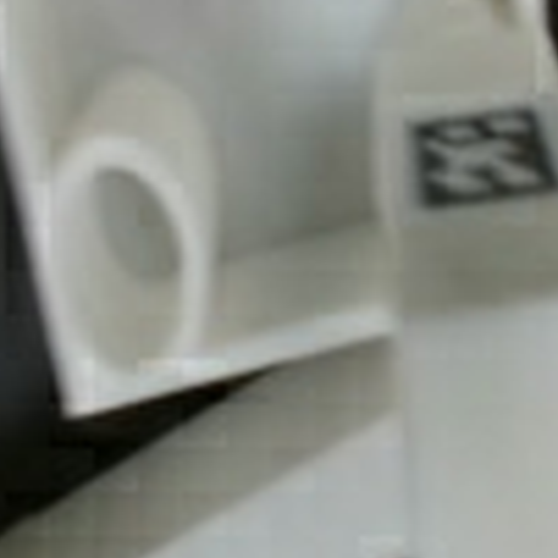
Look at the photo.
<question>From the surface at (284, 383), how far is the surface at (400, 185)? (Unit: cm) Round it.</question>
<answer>Roughly 7 cm in a straight line.</answer>
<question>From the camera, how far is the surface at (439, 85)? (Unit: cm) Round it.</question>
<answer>It's roughly 15 cm from the lens.</answer>
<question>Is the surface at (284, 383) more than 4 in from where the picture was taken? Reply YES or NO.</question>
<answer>YES</answer>
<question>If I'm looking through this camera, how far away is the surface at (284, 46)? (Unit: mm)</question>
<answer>186 mm, roughly.</answer>
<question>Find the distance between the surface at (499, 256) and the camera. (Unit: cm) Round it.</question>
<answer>It's about 11 cm away.</answer>
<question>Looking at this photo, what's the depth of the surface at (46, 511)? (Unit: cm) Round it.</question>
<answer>I'd say 22 cm.</answer>
